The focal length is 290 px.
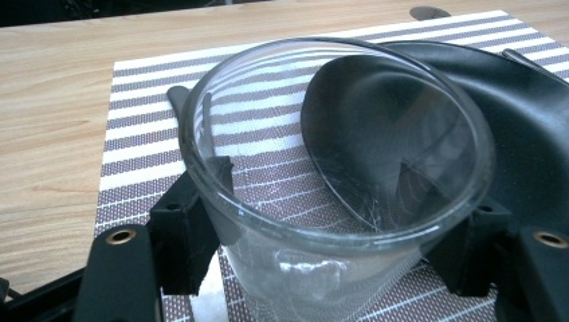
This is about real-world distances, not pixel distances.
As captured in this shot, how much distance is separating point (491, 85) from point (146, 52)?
1.003 ft

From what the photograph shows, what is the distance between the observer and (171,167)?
0.630 feet

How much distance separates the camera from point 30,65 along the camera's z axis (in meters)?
0.26

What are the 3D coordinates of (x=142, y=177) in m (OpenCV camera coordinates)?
(-0.091, 0.010, 0.186)

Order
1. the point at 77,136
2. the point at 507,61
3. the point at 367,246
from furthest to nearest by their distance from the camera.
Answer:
the point at 507,61 → the point at 77,136 → the point at 367,246

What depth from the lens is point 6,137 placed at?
20.6cm

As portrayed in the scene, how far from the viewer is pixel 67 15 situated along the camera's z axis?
107.3 centimetres

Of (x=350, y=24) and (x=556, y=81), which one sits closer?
(x=556, y=81)

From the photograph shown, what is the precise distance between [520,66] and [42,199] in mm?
350

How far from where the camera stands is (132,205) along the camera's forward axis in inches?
6.82

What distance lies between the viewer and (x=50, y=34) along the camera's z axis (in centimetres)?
29.8

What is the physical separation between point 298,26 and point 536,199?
26.5 cm

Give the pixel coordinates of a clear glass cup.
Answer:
(336, 176)

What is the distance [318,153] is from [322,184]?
18mm

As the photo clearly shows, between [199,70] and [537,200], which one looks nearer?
[537,200]

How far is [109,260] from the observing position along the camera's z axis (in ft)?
0.20

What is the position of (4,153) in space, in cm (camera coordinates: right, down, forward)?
(-19.1, -0.6, 19.7)

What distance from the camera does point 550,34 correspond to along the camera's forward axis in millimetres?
325
